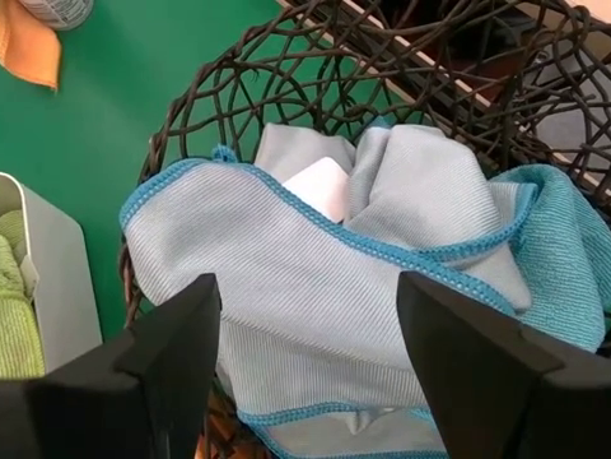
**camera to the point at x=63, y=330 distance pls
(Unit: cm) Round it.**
about 24 cm

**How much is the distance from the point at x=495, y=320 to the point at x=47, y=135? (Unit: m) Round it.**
about 0.39 m

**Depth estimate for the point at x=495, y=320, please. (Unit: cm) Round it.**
about 8 cm

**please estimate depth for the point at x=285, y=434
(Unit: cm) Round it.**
about 20 cm

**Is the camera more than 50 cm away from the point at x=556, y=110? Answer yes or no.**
no

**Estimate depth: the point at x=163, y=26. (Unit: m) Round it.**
about 0.37 m

